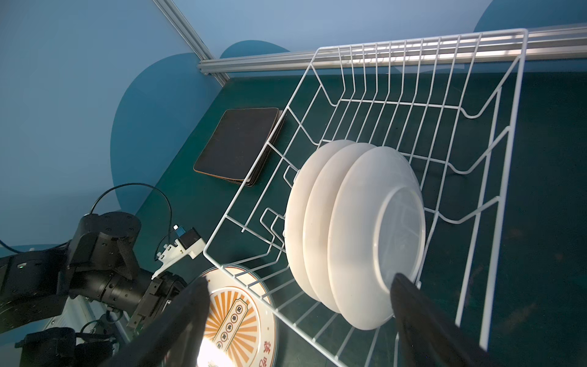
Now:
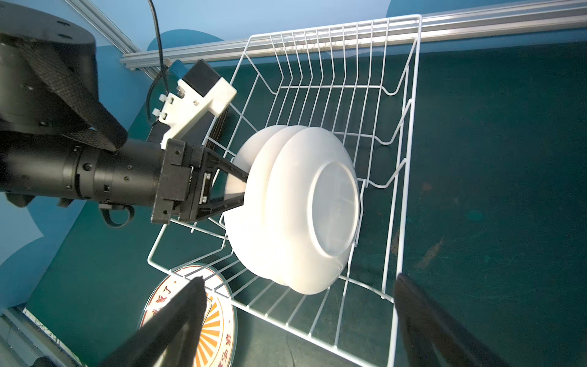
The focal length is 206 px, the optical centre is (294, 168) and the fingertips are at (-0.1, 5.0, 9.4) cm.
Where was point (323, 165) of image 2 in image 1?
[393, 190]
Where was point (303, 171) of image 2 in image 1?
[371, 194]
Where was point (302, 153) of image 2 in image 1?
[371, 174]
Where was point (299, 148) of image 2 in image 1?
[368, 168]
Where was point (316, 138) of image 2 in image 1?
[386, 159]
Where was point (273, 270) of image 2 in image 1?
[329, 296]
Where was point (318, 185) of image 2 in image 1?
[386, 212]
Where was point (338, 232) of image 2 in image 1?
[400, 266]
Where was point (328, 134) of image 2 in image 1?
[398, 155]
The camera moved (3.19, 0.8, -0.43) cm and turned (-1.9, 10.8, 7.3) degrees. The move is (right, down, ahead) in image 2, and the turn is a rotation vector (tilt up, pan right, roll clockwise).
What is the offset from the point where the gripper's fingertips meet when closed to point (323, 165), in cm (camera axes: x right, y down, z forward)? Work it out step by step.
Same point in image 1: (393, 190)
Lens distortion: small
With the camera's turn undone = (393, 190) rotated by (1.9, -10.8, -7.3) degrees = (350, 172)
Parallax in x = 350 - 323 = 27 px
Pixels from centre = 350 - 294 = 56 px
Depth = (focal length · move right - pixels from centre · move ahead) / parallax = (206 · 3.19 - 56 · (-0.43)) / 27 = (657.14 - (-24.08)) / 27 = 681.22 / 27 = 25.2 cm
Right of the camera ≈ 3.4 cm
Down from the camera ≈ -0.3 cm
From the fingertips = (right, down, depth) - fingertips = (3.4, -0.3, 25.2) - (-0.1, 5.0, 9.4) = (3.5, -5.3, 15.8) cm
Would closing now pinch that exact spot? no
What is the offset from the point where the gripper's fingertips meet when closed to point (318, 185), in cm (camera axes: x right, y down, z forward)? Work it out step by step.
Same point in image 1: (386, 212)
Lens distortion: small
With the camera's turn undone = (386, 212) rotated by (1.9, -10.8, -7.3) degrees = (346, 194)
Parallax in x = 346 - 318 = 28 px
Pixels from centre = 346 - 294 = 52 px
Depth = (focal length · move right - pixels from centre · move ahead) / parallax = (206 · 3.19 - 52 · (-0.43)) / 28 = (657.14 - (-22.36)) / 28 = 679.5 / 28 = 24.3 cm
Right of the camera = (x - centre x) · depth / focal length = (318 - 294) · 24.3 / 206 = 2.8 cm
Down from the camera = (y - centre y) · depth / focal length = (185 - 168) · 24.3 / 206 = 2.0 cm
From the fingertips = (right, down, depth) - fingertips = (2.8, 2.0, 24.3) - (-0.1, 5.0, 9.4) = (2.9, -3.0, 14.9) cm
Would closing now pinch that exact spot? no
